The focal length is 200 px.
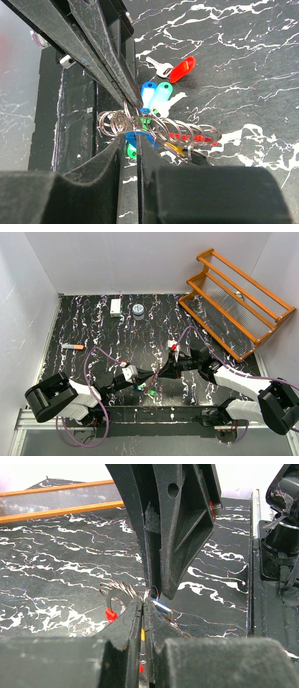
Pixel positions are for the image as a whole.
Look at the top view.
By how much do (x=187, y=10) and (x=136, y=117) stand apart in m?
0.259

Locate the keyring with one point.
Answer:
[162, 128]

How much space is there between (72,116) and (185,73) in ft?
0.634

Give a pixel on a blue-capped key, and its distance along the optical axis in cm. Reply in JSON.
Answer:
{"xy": [147, 92], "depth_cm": 29.7}

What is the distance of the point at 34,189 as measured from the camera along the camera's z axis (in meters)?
0.035

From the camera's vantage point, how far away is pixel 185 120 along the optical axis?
0.267m

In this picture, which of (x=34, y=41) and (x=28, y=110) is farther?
(x=34, y=41)

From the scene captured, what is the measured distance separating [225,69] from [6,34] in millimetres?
527

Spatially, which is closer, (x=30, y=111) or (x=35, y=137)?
(x=35, y=137)

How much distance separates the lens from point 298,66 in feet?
0.819

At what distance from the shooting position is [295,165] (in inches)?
8.42

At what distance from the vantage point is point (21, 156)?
13.01 inches

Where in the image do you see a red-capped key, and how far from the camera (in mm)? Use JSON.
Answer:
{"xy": [178, 69], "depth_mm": 282}

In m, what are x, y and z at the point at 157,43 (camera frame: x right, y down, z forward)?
(0.012, -0.111, 0.329)

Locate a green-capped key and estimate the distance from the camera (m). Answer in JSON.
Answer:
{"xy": [161, 95], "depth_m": 0.287}

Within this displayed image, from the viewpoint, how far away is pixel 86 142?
0.997 ft

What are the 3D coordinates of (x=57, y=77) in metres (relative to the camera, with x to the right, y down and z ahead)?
(-0.173, -0.064, 0.372)

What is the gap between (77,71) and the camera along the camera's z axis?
0.366m

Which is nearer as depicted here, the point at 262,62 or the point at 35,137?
the point at 262,62

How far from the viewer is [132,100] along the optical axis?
14.2 centimetres

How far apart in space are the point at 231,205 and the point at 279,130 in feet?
0.788
